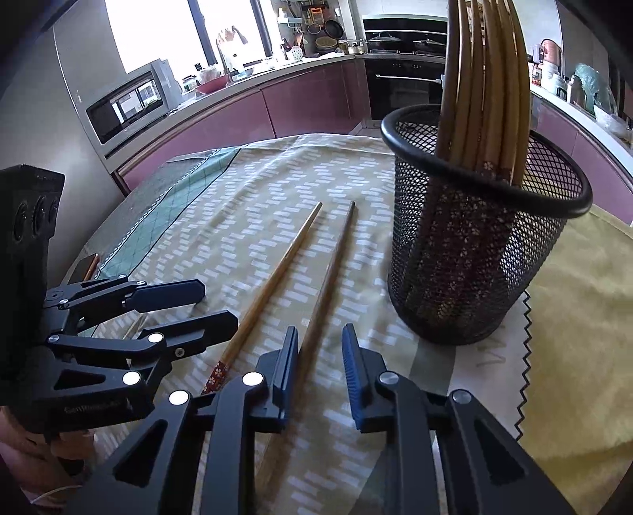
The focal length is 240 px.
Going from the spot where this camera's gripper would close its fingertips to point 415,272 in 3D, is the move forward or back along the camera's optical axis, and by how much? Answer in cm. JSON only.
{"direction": "back", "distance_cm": 2.6}

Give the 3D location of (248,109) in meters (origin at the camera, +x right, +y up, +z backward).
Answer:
(-0.297, 0.700, -0.832)

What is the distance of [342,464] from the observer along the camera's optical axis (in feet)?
0.297

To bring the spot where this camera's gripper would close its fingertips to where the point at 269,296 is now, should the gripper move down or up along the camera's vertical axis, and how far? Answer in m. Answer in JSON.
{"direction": "up", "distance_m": 0.022}

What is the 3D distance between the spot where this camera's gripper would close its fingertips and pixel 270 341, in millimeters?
31

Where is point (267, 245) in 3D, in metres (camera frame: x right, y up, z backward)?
(-0.040, 0.023, -0.190)

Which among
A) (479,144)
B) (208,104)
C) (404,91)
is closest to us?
(479,144)

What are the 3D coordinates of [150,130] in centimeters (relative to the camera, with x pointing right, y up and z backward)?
(-50.6, 43.4, -50.7)

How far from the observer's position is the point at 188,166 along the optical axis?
35.4cm

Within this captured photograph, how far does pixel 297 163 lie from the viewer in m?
0.262

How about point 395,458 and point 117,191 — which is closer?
point 395,458

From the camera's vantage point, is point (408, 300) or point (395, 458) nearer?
point (395, 458)

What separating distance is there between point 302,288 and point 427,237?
0.093 metres

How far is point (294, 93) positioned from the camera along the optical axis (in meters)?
1.062

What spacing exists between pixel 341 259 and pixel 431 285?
7.8cm

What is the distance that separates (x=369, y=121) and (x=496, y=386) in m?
2.494

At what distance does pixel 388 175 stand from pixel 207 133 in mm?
786

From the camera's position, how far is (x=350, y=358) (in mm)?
98

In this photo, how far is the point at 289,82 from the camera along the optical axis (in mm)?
988

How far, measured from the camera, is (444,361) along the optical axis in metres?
0.112

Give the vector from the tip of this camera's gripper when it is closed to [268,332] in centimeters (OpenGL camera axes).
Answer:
(-3.1, 0.1, -1.4)

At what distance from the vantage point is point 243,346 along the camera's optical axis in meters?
0.140

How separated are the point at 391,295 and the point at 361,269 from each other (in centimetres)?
2.8

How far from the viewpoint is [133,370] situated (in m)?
0.070

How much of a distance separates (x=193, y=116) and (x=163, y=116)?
0.614 ft

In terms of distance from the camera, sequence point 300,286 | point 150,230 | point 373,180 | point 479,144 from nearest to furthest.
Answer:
1. point 479,144
2. point 300,286
3. point 373,180
4. point 150,230

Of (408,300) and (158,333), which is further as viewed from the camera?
(408,300)
